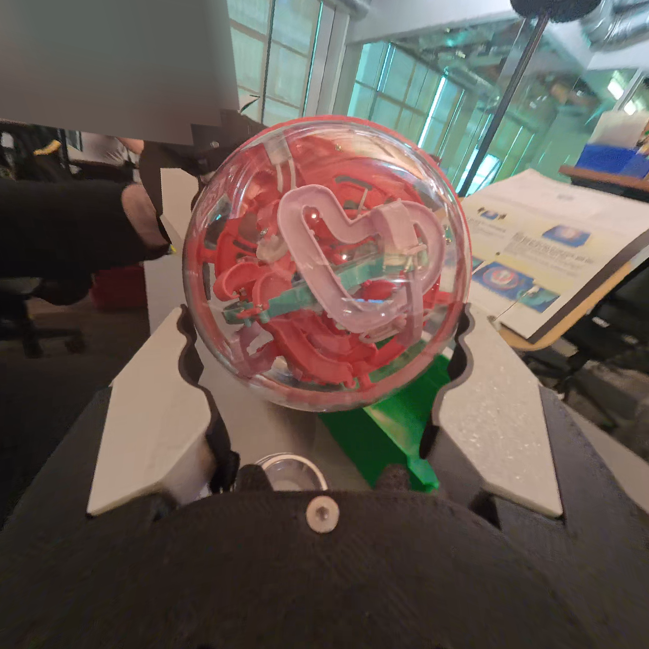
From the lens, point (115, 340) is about 135.1 cm away.
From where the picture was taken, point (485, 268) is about 49.9 cm away.
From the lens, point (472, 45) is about 397.7 cm away.
